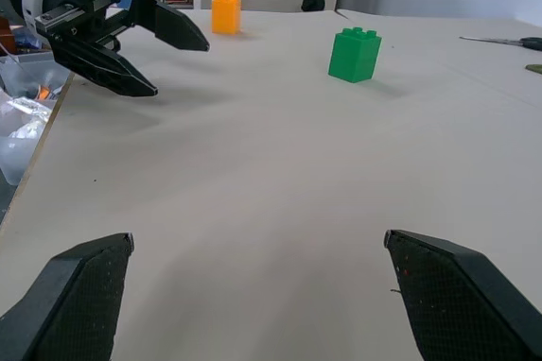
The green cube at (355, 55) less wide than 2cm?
No
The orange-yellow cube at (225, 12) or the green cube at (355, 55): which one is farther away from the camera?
orange-yellow cube
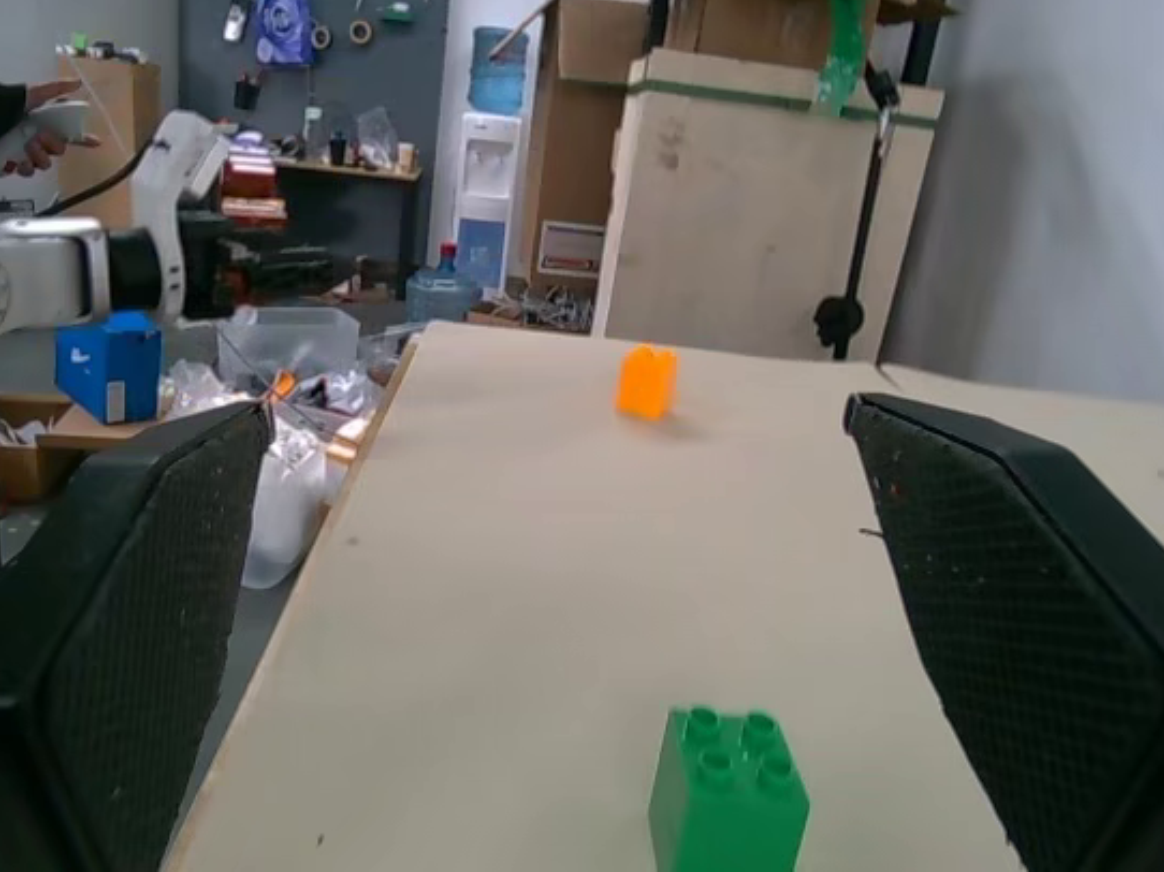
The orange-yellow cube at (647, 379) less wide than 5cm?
Yes
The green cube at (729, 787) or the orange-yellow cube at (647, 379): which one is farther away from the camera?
orange-yellow cube
